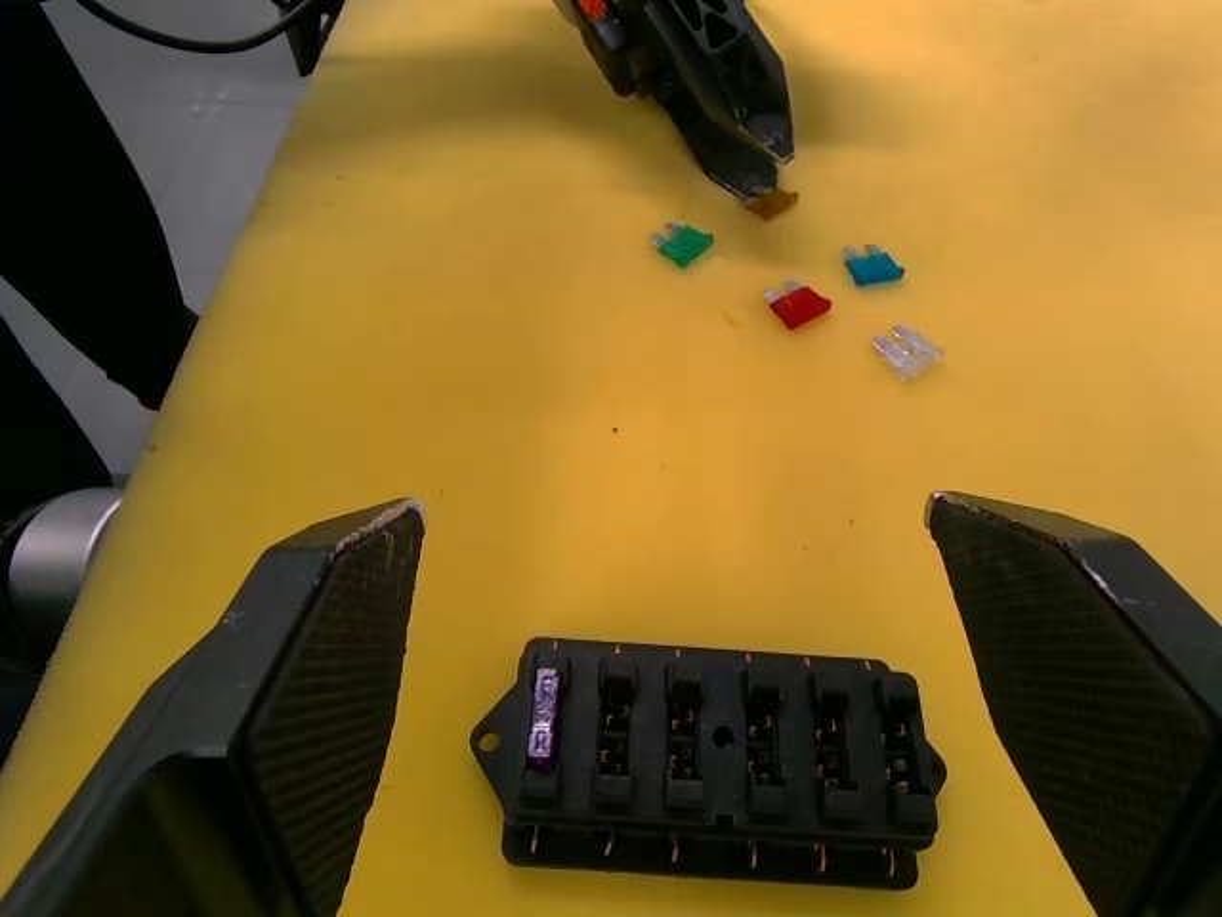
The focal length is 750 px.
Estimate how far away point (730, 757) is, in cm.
15.5
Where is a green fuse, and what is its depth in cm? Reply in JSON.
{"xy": [684, 243], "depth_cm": 26.8}
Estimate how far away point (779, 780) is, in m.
0.151
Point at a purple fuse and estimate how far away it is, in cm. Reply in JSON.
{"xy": [545, 715], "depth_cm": 15.2}
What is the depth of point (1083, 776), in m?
0.072
